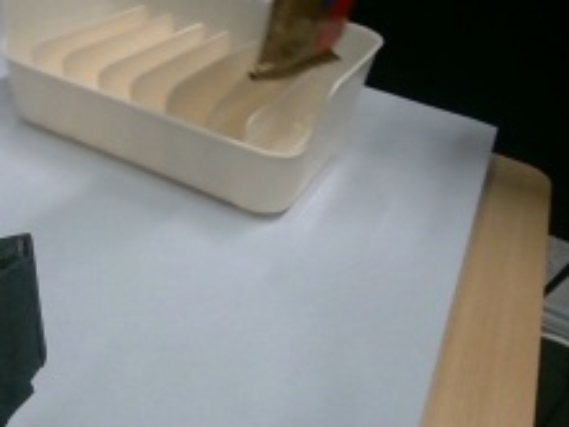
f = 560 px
The extra depth of the spot at 153,159 over the spot at 55,381 is 0.13 m.
Along the camera's viewing axis, the spot at 197,249 is 0.32 m out.
The direct distance between the spot at 239,241 and the spot at 153,159 works out to 0.08 m.
The z-distance from the camera to the spot at 425,21 is 0.68 m.
The distance separating the spot at 425,21 and the spot at 55,381 is roughly 0.60 m.
The spot at 309,174 is at a depth of 0.36 m.
The camera sees the spot at 241,327 at a depth of 0.28 m.
Going straight from the spot at 241,327 to the spot at 197,249 covers 0.06 m.
